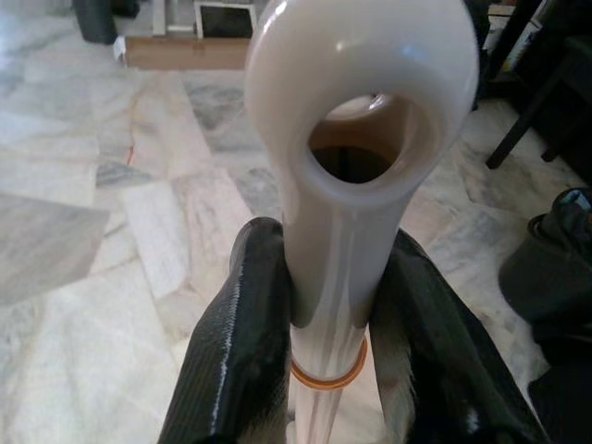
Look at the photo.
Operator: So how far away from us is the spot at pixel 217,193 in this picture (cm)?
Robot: Around 105.1 cm.
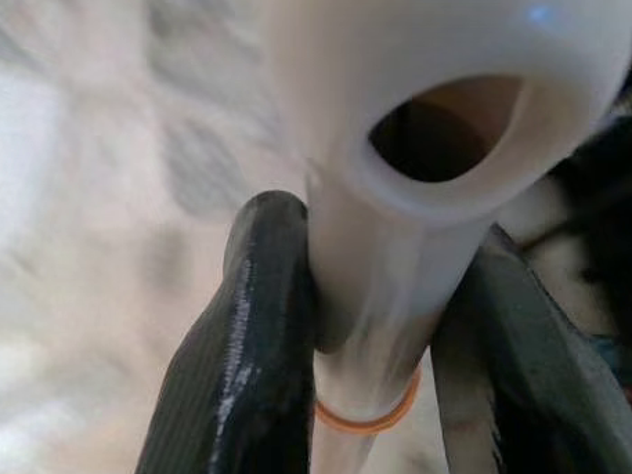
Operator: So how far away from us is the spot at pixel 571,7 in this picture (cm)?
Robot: Around 5.9 cm.
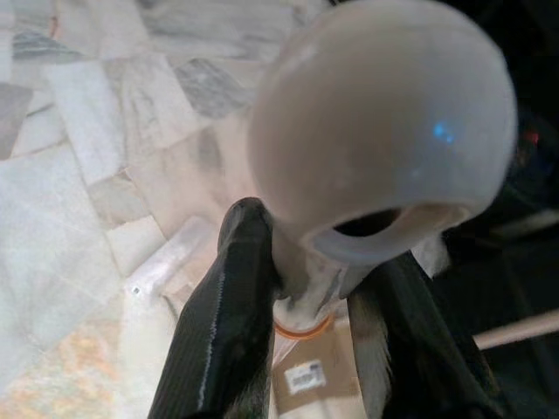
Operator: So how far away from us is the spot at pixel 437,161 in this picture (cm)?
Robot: Around 6.5 cm.
